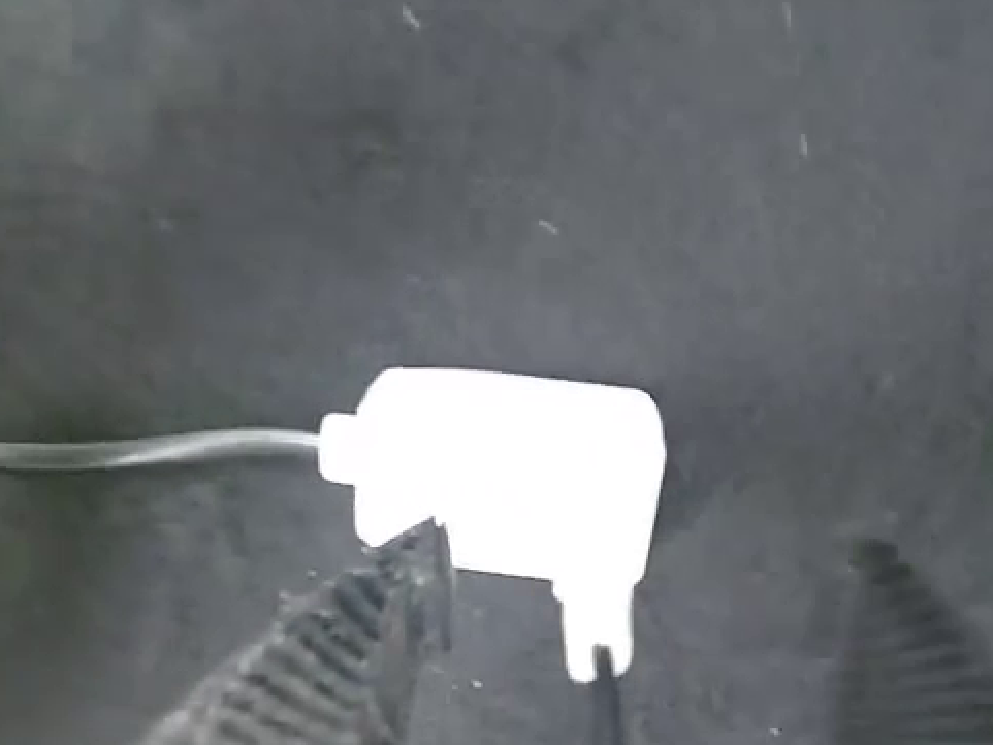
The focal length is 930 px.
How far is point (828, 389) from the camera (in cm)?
16.2
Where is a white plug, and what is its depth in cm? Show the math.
Location: (537, 469)
Edges: (356, 492), (648, 542)
Apparent span = sqrt((648 - 356)**2 + (542 - 492)**2) = 296 px
Actual span ~ 5.2 cm
Depth = focal length * actual span / apparent span = 930 * 5.2 / 296 = 16.3 cm
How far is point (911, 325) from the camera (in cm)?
15.9
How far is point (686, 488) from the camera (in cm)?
16.9
